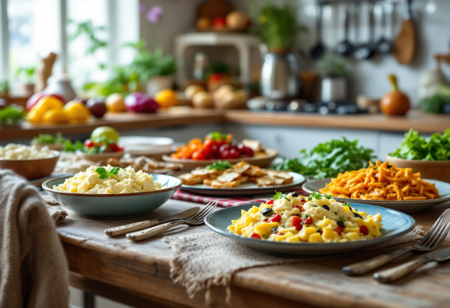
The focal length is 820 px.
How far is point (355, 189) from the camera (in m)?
1.39
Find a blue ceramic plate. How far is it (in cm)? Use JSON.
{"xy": [280, 249], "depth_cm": 110.1}
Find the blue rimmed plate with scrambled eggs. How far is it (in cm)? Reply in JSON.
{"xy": [309, 226], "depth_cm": 113.0}
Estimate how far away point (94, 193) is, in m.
1.32
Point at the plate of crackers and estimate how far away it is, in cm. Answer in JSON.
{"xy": [238, 179], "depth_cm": 154.8}
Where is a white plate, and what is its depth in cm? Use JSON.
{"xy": [244, 188], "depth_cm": 149.7}
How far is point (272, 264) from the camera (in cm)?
110.1
